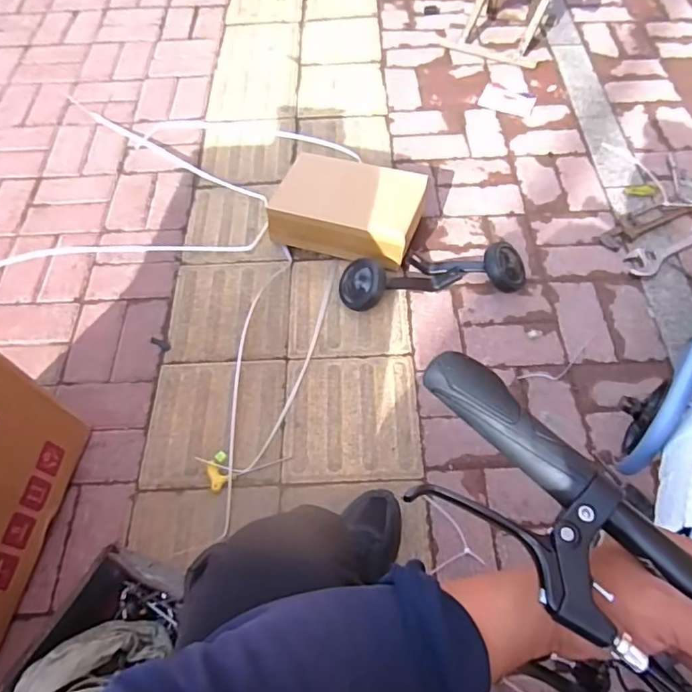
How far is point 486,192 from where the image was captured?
127.9cm

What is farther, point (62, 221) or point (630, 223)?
point (62, 221)

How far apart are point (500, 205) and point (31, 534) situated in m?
1.140

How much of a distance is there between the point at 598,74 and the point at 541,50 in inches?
7.21

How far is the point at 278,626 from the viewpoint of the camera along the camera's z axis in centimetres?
32.0

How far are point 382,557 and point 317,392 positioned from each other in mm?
336

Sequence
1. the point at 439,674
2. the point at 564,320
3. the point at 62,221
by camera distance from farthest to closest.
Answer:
the point at 62,221, the point at 564,320, the point at 439,674

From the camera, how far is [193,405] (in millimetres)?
1020

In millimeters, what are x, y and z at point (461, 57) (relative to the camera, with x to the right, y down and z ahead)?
(350, -869, 1567)

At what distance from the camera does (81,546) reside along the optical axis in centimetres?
90.9

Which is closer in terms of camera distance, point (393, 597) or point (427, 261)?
point (393, 597)

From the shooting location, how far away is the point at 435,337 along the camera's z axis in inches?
42.00

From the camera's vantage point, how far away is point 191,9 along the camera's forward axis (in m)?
1.788

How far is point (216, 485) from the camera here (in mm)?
923

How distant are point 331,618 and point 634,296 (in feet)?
3.360

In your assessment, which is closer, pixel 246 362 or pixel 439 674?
pixel 439 674

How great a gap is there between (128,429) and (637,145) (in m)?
1.373

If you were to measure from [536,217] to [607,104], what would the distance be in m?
0.503

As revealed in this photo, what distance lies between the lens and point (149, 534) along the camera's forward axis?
0.914 m

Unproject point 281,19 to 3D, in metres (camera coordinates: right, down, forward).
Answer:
(-0.210, -1.082, 1.739)

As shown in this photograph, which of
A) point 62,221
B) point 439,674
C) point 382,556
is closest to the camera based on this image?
point 439,674

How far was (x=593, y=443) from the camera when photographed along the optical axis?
93.9cm

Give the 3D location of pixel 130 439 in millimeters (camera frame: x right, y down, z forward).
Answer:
(-395, 171, 995)
